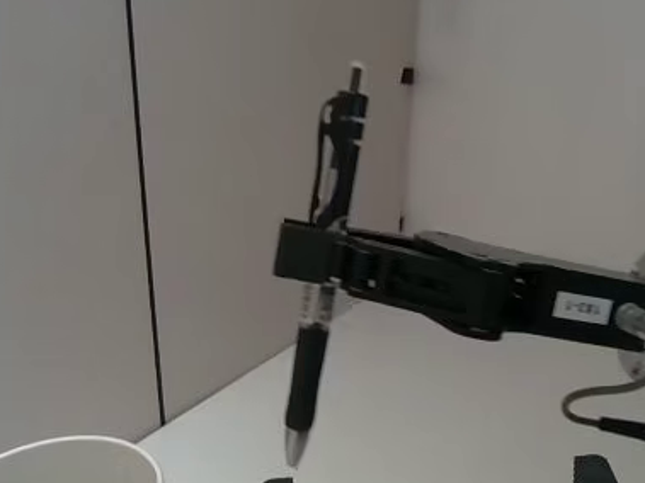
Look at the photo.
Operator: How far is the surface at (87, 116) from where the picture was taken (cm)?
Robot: 44.4 centimeters
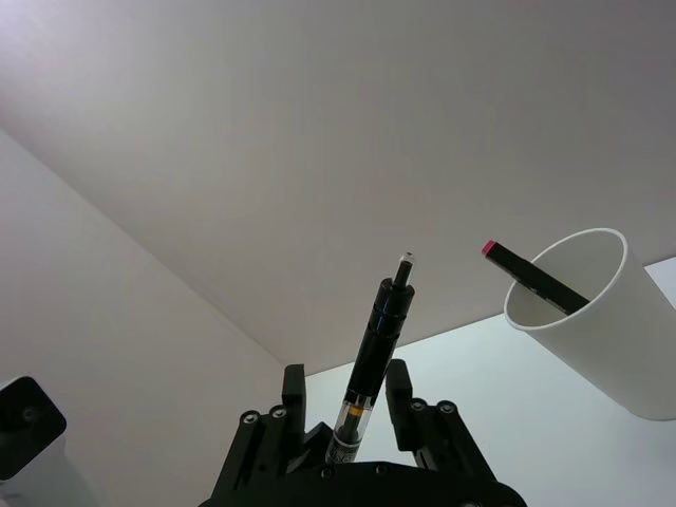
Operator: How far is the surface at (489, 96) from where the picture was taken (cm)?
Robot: 35.4 centimeters
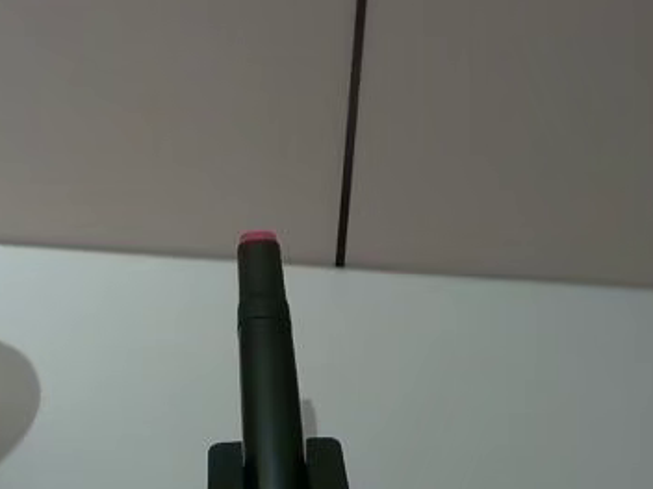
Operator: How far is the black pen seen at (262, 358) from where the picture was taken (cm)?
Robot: 17.4 centimeters
